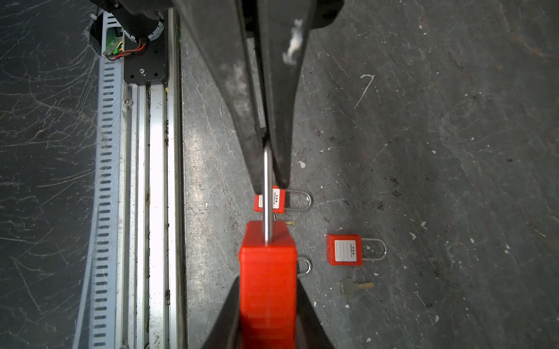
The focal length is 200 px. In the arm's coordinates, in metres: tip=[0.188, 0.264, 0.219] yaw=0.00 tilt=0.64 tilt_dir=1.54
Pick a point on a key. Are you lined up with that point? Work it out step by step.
Key: pixel (348, 286)
Spot straight below the gripper: (265, 287)
Gap right in the picture: about 0.128 m
Gap up in the picture: about -0.070 m
Picture right, in the arm's axes = (cos(yaw), sin(yaw)) = (cos(0.00), sin(0.00)) = (1.000, 0.000)
Picture up, in the arm's axes = (-sin(yaw), cos(yaw)) = (0.000, 1.000)
Move = gap right * picture right + gap up * picture up = 0.128 * (1.000, 0.000) + (-0.070) * (0.000, 1.000) = (0.128, -0.070) m
Target = tip + move = (0.188, 0.264) + (0.128, -0.070) = (0.316, 0.194) m
Distance to move = sqrt(0.128^2 + (-0.070)^2) = 0.146 m
Lined up (within 0.02 m)? 0.146 >= 0.02, so no
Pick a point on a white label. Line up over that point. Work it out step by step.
White label: pixel (344, 246)
Spot straight below the gripper: (265, 287)
Gap right in the picture: about 0.118 m
Gap up in the picture: about -0.014 m (measured in the arm's xy plane; from this camera angle, the point appears above the landing spot)
Picture right, in the arm's axes = (cos(yaw), sin(yaw)) = (cos(0.00), sin(0.00)) = (1.000, 0.000)
Picture up, in the arm's axes = (-sin(yaw), cos(yaw)) = (0.000, 1.000)
Move = gap right * picture right + gap up * picture up = 0.118 * (1.000, 0.000) + (-0.014) * (0.000, 1.000) = (0.118, -0.014) m
Target = tip + move = (0.188, 0.264) + (0.118, -0.014) = (0.306, 0.250) m
Distance to move = sqrt(0.118^2 + (-0.014)^2) = 0.119 m
Lined up before moving (within 0.02 m)? 0.119 >= 0.02, so no
